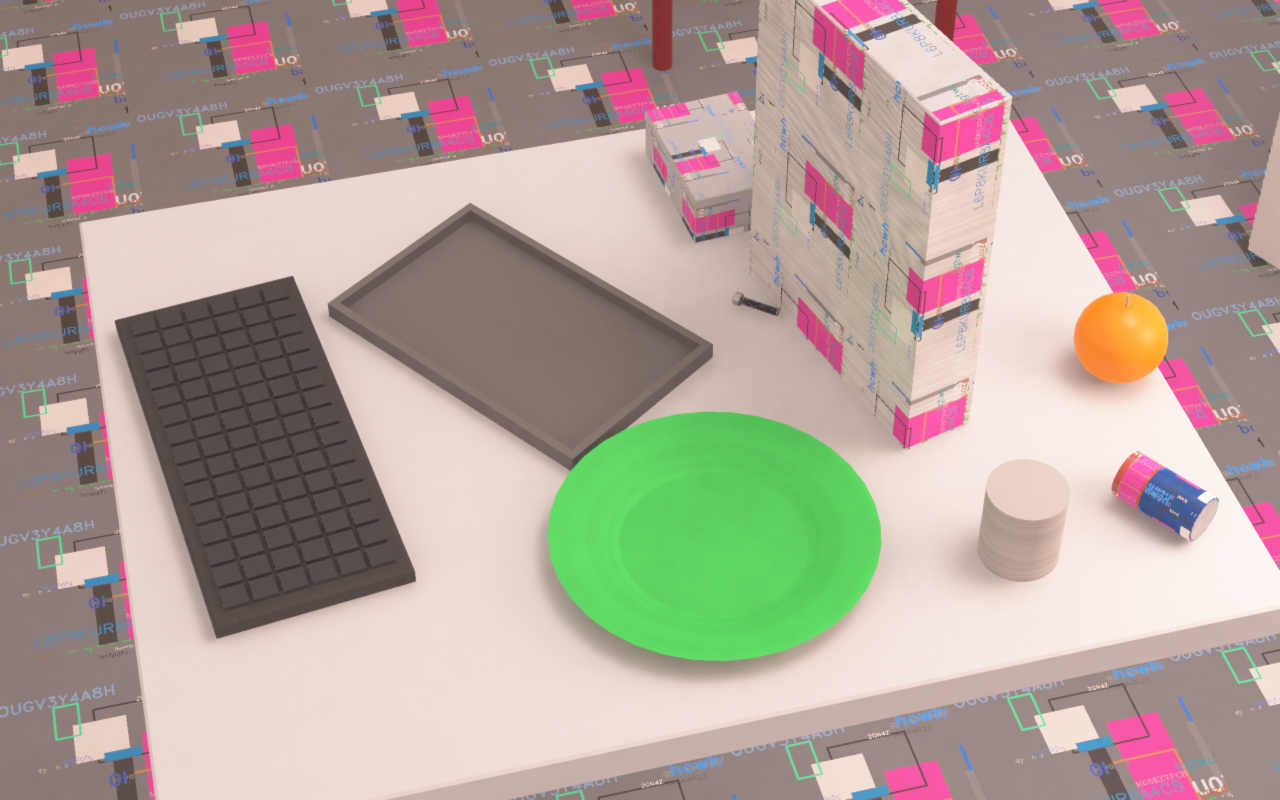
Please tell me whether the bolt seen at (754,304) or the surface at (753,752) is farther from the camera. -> It's the surface at (753,752).
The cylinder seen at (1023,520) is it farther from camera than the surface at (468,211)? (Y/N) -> N
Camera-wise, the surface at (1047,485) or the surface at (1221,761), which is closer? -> The surface at (1047,485) is in front.
